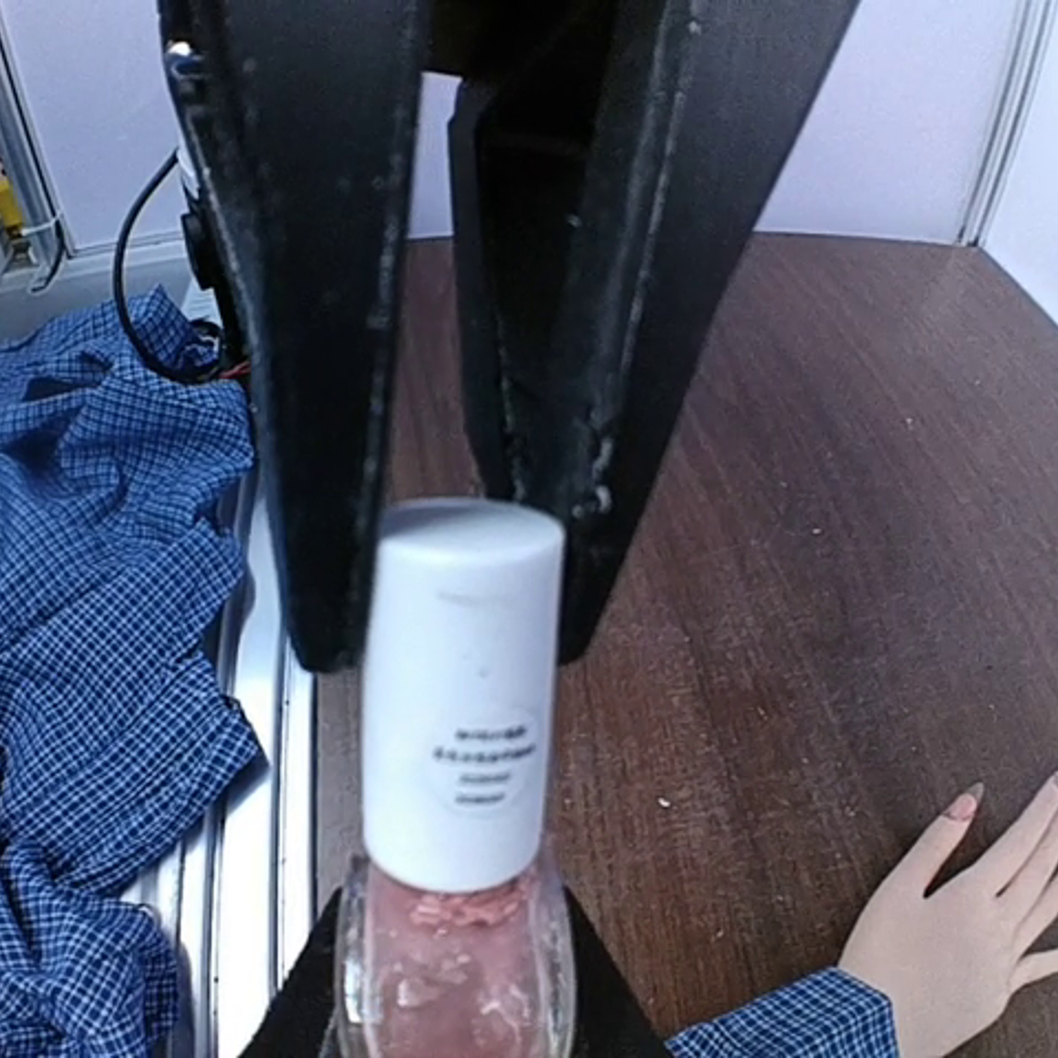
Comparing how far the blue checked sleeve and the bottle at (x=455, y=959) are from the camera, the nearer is the bottle.
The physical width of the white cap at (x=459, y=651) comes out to 1.5 cm.
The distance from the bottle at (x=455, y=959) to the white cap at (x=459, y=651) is 2.8 cm.
